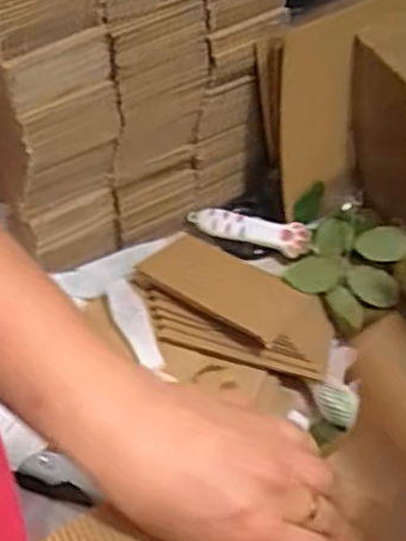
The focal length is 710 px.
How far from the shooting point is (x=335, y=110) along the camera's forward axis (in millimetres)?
686

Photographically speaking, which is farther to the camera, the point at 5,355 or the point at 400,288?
the point at 400,288

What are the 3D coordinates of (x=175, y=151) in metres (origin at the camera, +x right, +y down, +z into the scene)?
(-0.024, -0.107, 0.631)

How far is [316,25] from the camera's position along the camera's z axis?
601 millimetres

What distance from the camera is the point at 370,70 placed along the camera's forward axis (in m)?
0.608

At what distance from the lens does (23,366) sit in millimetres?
327

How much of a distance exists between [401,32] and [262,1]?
136 millimetres

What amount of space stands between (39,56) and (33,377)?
0.843 feet

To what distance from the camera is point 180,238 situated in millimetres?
704

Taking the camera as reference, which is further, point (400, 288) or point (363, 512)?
point (400, 288)

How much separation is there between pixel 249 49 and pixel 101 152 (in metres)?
0.154

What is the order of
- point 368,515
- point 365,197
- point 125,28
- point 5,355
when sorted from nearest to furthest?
point 5,355 → point 368,515 → point 125,28 → point 365,197

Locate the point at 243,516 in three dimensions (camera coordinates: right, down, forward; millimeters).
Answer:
(17, 106, 333)

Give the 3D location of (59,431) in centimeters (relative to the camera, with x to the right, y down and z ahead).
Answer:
(-6.4, 7.0, 33.0)

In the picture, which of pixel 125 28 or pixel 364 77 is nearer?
pixel 125 28

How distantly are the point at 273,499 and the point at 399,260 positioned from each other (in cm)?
35.8

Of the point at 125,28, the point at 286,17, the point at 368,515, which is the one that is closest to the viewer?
the point at 368,515

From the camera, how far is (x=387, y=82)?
59.9cm

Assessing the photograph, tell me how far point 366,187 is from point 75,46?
0.350 meters

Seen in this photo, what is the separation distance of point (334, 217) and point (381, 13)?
0.196 meters

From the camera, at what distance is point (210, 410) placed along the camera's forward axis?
1.159ft

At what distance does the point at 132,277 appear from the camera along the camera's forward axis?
0.646 metres

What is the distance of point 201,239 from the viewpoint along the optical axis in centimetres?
70.5
